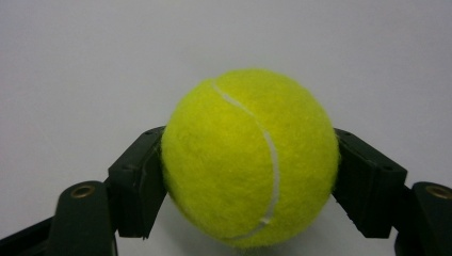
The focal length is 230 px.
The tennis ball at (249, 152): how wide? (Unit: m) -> 0.058 metres
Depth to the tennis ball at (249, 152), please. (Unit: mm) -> 65 millimetres
